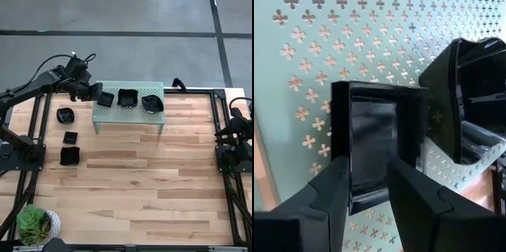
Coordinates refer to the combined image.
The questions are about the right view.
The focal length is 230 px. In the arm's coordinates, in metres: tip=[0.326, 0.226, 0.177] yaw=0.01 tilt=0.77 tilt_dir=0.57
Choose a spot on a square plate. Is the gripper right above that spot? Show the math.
Square plate: at (375, 120)
Going straight down, the gripper lands at: (260, 149)
Gap right in the image ≈ 0.018 m
Gap up in the image ≈ 0.025 m
Image right, in the arm's axes = (cos(yaw), sin(yaw)) = (cos(0.01), sin(0.01)) = (1.000, 0.010)
Image up, in the arm's axes = (-sin(yaw), cos(yaw)) = (-0.010, 1.000)
Move = gap right * image right + gap up * image up = 0.018 * (1.000, 0.010) + 0.025 * (-0.010, 1.000) = (0.018, 0.025) m
New position = tip + move = (0.326, 0.226) + (0.018, 0.025) = (0.344, 0.251) m
Length of the move = sqrt(0.018^2 + 0.025^2) = 0.031 m
Lined up (within 0.02 m)? 0.031 >= 0.02, so no
